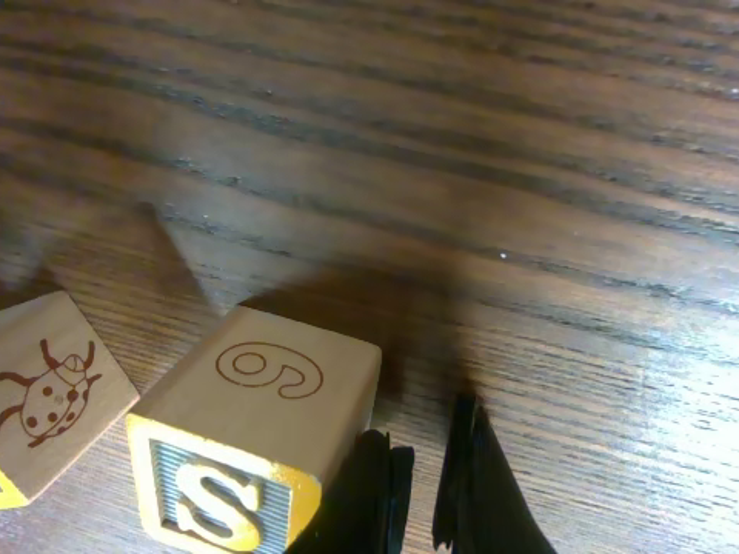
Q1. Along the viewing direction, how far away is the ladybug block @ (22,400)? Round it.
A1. ~10 cm.

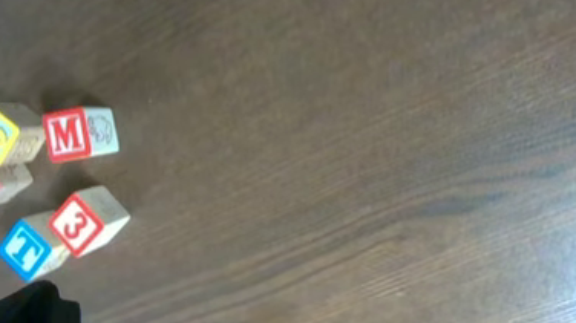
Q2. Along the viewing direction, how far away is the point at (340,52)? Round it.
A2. ~30 cm.

